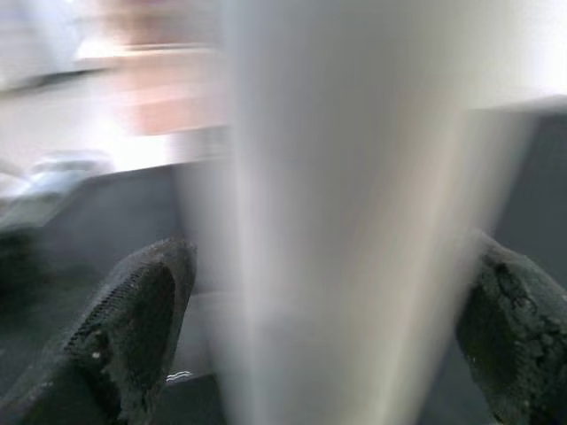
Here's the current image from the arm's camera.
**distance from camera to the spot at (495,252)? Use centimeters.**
approximately 7.5 centimetres

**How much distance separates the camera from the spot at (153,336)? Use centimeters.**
approximately 7.3 centimetres

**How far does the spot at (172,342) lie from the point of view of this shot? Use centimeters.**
approximately 8.0 centimetres

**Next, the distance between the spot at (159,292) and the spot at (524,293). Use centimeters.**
approximately 7.1 centimetres

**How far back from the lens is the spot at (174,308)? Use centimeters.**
approximately 8.1 centimetres

